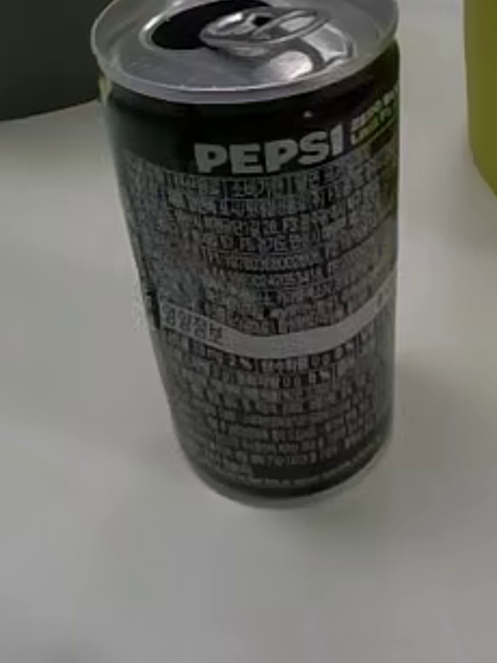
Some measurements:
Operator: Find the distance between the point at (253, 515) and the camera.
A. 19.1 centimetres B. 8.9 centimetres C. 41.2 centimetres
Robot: A
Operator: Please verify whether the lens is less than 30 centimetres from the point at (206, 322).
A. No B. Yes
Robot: B
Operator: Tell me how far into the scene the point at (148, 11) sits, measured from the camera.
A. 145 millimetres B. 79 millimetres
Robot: A
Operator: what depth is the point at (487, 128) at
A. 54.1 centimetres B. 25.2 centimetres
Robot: B
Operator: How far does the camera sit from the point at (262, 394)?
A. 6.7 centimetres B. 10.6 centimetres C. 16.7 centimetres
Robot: C
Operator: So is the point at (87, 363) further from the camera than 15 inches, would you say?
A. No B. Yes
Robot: A
